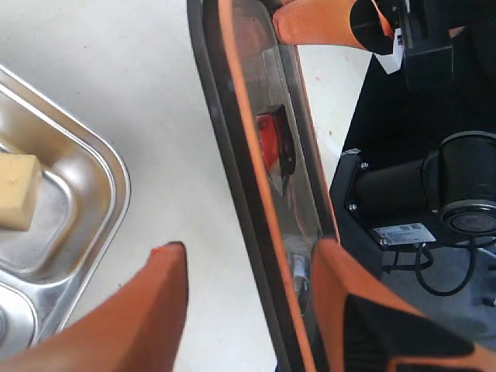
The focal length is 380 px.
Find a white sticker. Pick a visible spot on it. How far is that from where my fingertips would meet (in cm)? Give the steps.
Where the fingertips would meet: at (252, 270), depth: about 12.0 cm
White sticker: at (399, 232), depth: about 45.8 cm
Ahead = object depth - fingertip depth = 45.8 - 12.0 = 33.8 cm
Right of the fingertips: about 18.0 cm
Down from the fingertips: about 4.5 cm
Total distance = sqrt(ahead^2 + right^2 + down^2) = sqrt(33.8^2 + 18.0^2 + 4.5^2) = 38.6 cm
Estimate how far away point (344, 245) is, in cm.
45.1
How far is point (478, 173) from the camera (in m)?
0.377
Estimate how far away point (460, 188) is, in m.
0.379
